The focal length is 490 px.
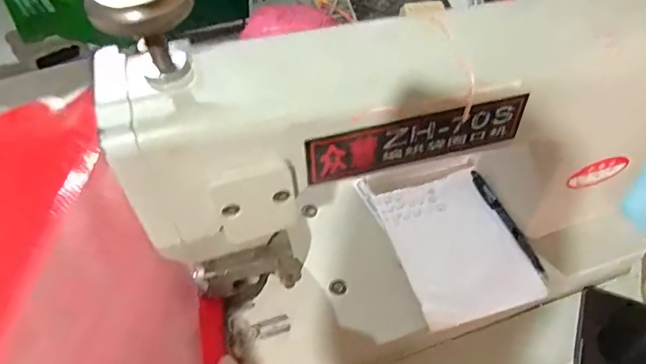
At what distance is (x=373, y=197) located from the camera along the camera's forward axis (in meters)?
0.54

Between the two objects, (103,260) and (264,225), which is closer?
(264,225)

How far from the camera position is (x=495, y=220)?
0.50 m

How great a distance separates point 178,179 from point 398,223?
27.5cm

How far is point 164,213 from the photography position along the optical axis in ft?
1.06

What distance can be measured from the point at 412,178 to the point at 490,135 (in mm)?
188

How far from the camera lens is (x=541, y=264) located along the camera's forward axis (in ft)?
1.55

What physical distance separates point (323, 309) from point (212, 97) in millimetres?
249

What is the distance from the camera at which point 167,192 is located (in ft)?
1.01

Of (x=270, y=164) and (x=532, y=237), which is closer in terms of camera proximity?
(x=270, y=164)

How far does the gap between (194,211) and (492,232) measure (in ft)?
1.02

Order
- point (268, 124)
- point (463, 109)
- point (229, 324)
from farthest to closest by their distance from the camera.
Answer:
point (229, 324) > point (463, 109) > point (268, 124)

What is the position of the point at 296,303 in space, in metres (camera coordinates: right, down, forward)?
(-0.024, 0.117, 0.468)

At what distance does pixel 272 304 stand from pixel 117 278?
0.478ft

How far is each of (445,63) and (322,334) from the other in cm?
26.6

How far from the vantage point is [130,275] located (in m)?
0.48

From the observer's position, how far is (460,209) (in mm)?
515

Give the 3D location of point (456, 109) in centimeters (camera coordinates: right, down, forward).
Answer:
(9.2, -5.0, 32.9)

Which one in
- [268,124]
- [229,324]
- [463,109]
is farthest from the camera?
[229,324]

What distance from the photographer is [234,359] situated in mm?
423

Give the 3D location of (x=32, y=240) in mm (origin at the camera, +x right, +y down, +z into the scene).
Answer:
(-251, 51, 450)

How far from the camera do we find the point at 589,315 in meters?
0.61

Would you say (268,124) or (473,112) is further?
(473,112)
